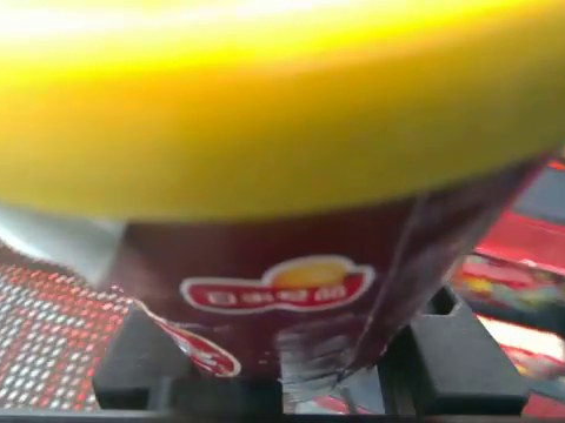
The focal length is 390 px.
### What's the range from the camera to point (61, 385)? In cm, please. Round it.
Its depth is about 34 cm.

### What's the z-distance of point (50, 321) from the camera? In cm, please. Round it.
About 38 cm from the camera.

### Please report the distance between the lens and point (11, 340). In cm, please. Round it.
36 cm, roughly.

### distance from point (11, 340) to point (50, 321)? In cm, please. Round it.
It comes to 4 cm.

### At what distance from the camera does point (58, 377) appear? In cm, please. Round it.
The depth is 35 cm.

